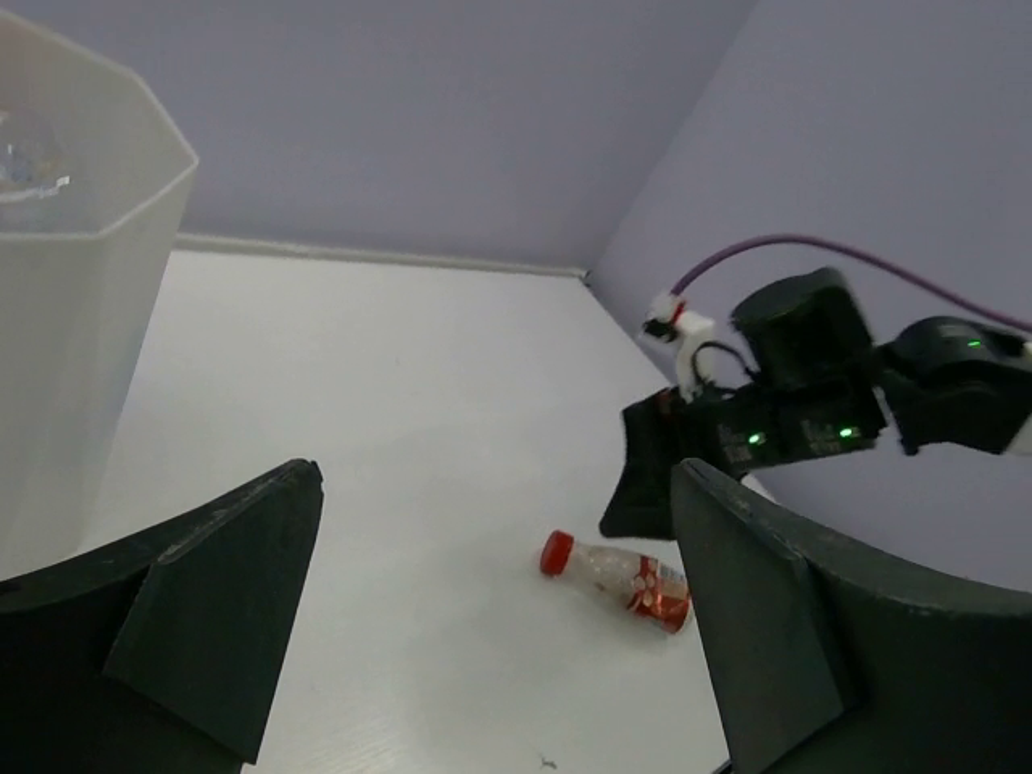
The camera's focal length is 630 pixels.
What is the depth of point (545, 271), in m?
1.08
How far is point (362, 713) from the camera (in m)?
0.43
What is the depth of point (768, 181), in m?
0.91
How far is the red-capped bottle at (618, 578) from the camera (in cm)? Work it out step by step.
True span ≈ 4.8 cm
Edge pixels: (610, 597), (631, 552)
Span in the image = √((631 - 610)² + (597 - 552)²) = 50 px
Depth = focal length · true span / span in the image = 630 · 4.8 / 50 = 60.5 cm
